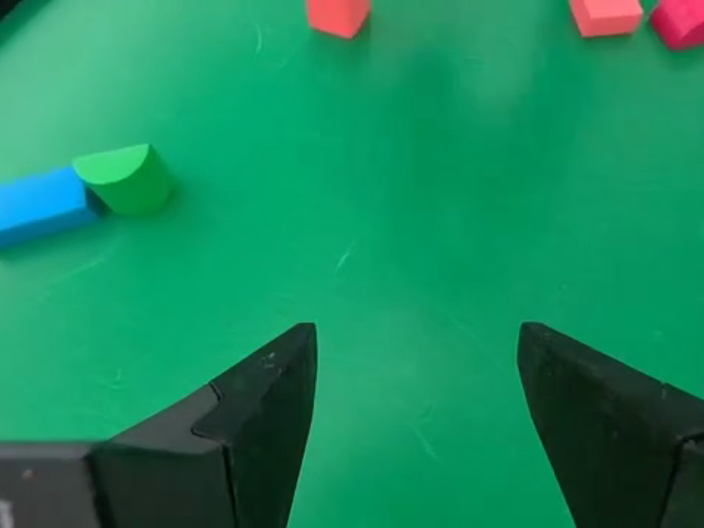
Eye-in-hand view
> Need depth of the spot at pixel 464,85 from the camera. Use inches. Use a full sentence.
Along the camera's viewing axis, the spot at pixel 464,85 is 11.0 in out.
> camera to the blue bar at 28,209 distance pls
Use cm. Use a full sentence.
Measured from the camera, the blue bar at 28,209 is 24.9 cm away.
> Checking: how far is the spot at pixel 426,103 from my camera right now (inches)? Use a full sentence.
Relative to the camera, the spot at pixel 426,103 sits at a depth of 10.8 in.
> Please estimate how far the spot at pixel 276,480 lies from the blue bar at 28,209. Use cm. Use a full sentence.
distance from the spot at pixel 276,480 to the blue bar at 28,209 is roughly 23.8 cm
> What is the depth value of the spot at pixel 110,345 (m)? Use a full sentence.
The camera is separated from the spot at pixel 110,345 by 0.227 m.
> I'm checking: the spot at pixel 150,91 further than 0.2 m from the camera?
yes
